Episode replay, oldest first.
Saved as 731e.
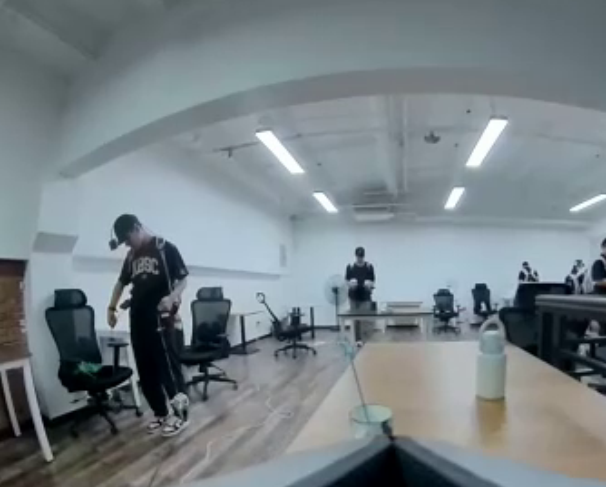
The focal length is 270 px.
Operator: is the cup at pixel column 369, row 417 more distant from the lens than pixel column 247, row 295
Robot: No
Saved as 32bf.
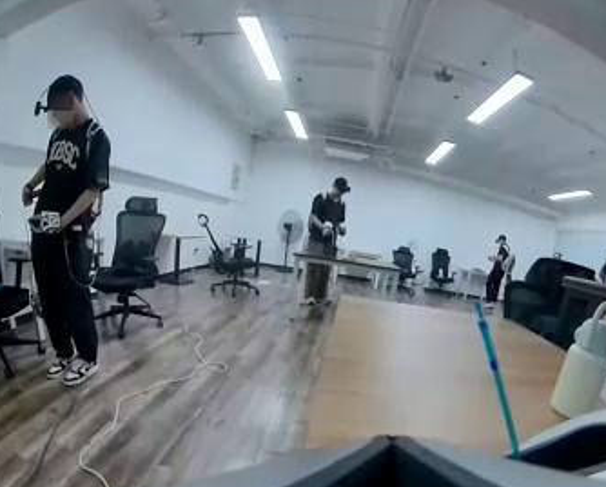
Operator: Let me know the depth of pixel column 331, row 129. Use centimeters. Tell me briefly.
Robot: 580 cm or so.
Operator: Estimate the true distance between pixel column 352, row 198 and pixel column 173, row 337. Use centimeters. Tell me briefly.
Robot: About 446 cm, straight-line.
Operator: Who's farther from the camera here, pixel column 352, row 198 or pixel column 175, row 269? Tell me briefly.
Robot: I think pixel column 352, row 198.
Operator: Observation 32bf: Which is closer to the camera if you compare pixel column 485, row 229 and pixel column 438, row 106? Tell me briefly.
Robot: It's pixel column 438, row 106.
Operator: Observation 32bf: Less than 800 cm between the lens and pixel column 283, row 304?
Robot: Yes
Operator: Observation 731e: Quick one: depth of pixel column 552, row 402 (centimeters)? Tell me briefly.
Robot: 41 cm or so.
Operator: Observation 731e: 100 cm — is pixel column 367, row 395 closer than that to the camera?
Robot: Yes
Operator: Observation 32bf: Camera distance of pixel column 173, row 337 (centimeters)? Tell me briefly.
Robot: Roughly 224 cm.
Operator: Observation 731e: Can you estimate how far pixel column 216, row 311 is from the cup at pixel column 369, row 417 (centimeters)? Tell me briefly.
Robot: It comes to 298 cm.
